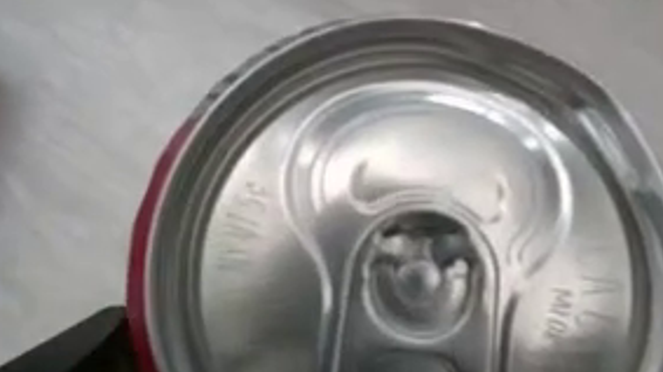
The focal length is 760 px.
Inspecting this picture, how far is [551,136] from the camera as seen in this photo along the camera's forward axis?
0.269 ft

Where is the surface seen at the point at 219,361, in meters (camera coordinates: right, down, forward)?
(-0.012, 0.018, 0.078)

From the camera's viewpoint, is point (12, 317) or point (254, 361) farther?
point (12, 317)

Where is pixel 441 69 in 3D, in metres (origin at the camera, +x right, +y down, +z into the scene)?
(0.012, -0.013, 0.083)

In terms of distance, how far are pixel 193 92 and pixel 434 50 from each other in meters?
0.13

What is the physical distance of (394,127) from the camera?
8.2 cm

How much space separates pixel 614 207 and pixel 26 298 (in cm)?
15.8

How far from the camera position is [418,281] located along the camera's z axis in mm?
78

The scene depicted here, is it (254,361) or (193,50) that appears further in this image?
(193,50)

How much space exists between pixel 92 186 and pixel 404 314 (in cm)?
13.9

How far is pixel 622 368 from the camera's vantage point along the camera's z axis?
78 mm

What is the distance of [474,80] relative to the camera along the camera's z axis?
3.26 inches

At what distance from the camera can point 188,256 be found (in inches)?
3.14

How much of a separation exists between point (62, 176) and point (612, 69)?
14.8 cm

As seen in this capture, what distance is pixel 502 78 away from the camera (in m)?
0.08

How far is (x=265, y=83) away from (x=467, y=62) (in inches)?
0.86

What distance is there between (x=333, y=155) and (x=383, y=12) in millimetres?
134

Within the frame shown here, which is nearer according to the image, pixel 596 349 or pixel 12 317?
pixel 596 349

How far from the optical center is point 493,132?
8.2 cm

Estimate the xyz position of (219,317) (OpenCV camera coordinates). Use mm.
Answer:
(-12, 14, 79)

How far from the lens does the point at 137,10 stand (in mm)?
204
